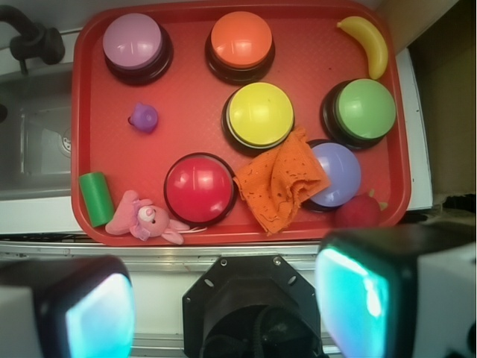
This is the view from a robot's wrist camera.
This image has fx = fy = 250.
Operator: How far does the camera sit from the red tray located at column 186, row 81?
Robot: Maybe 306 millimeters.
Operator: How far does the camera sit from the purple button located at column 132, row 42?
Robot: Maybe 278 millimeters.
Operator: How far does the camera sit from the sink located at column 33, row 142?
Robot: Maybe 306 millimeters.
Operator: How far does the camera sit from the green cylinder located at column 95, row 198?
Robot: Maybe 273 millimeters.
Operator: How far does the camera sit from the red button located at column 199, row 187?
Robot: Maybe 265 millimeters.
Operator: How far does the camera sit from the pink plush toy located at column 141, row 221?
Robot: Maybe 266 millimeters.
